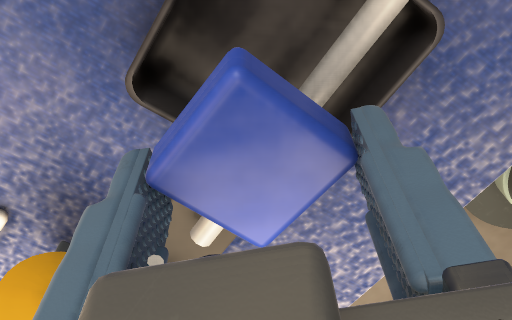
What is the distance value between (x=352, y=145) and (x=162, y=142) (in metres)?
0.06

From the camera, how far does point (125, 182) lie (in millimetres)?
136

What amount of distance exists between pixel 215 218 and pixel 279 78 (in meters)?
0.05

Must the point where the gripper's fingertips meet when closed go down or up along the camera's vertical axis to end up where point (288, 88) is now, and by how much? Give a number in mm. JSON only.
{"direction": "up", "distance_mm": 22}

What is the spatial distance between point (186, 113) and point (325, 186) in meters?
0.05

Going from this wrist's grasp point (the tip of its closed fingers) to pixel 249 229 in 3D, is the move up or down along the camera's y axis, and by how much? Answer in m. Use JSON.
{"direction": "down", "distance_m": 0.023}

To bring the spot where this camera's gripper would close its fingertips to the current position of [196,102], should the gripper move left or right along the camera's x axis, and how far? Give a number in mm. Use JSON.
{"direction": "left", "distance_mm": 18}

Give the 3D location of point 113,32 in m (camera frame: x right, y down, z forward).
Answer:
(-0.059, -0.053, 0.182)

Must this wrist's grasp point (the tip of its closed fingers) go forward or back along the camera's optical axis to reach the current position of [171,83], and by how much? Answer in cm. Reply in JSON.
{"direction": "forward", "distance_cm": 3.0}

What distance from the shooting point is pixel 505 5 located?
0.589ft

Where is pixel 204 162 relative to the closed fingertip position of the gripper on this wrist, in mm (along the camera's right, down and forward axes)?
(-15, 0, -26)

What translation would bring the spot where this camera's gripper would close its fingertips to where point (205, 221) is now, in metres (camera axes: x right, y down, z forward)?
(-0.023, 0.028, 0.044)

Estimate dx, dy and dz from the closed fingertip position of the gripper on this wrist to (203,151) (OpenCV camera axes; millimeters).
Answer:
(-16, -3, -28)

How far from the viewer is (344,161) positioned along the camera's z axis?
13.3 centimetres

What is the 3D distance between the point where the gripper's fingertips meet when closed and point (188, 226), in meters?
0.08

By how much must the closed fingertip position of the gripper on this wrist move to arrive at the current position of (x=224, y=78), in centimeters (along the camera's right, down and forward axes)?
(-0.9, -2.2, -3.9)

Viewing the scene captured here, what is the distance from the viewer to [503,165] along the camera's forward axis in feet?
0.73

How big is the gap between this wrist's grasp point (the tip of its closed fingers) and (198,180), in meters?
0.03

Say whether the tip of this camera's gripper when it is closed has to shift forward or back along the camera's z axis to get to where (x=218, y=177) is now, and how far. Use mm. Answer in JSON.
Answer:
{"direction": "back", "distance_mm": 23}

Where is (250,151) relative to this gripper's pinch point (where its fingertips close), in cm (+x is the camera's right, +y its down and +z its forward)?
(-0.2, -0.3, -2.8)
